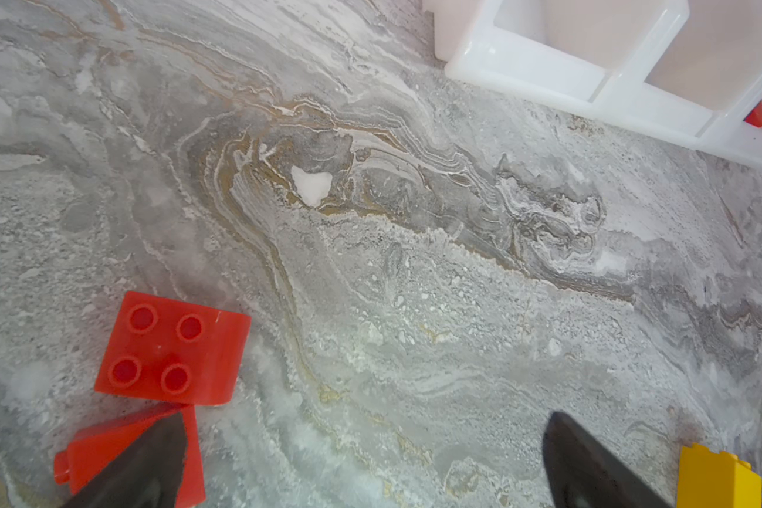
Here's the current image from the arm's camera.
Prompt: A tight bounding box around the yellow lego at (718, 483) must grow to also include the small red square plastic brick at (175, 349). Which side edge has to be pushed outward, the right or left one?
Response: Left

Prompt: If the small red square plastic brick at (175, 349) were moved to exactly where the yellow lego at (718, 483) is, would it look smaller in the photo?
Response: Yes

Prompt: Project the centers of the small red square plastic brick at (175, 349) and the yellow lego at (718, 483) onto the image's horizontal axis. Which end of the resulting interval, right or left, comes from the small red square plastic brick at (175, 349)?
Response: Left

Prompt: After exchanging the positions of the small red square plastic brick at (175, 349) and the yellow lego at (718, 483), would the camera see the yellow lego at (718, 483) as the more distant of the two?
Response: No

